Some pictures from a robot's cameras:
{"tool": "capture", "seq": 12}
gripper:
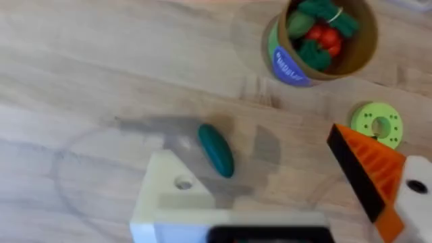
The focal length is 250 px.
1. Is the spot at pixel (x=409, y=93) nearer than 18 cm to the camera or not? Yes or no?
no
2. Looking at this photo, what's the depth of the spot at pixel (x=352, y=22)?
34.7 cm
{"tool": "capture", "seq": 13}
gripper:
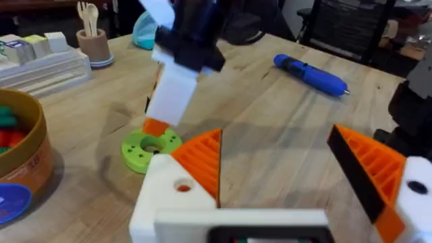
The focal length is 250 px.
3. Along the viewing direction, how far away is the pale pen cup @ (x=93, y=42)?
52.5 cm
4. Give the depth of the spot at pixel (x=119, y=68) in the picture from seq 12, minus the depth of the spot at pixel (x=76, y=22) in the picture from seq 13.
-229.5 cm
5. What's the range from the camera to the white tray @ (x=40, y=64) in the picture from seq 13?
45.2 cm
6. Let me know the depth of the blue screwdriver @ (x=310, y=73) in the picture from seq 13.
62.0 cm
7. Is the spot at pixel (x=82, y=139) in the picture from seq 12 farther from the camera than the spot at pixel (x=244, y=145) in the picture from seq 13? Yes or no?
no
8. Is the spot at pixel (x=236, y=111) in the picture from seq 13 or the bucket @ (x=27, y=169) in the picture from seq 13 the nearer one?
the bucket @ (x=27, y=169) in the picture from seq 13
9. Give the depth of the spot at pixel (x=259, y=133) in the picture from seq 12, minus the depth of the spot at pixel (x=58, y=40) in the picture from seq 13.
-6.8 cm
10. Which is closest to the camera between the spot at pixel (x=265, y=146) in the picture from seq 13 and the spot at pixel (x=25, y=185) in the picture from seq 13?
the spot at pixel (x=25, y=185) in the picture from seq 13
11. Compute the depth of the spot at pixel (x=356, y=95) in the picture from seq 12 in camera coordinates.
43.4 cm
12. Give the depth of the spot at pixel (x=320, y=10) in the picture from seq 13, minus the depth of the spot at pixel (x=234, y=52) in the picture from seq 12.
118.0 cm
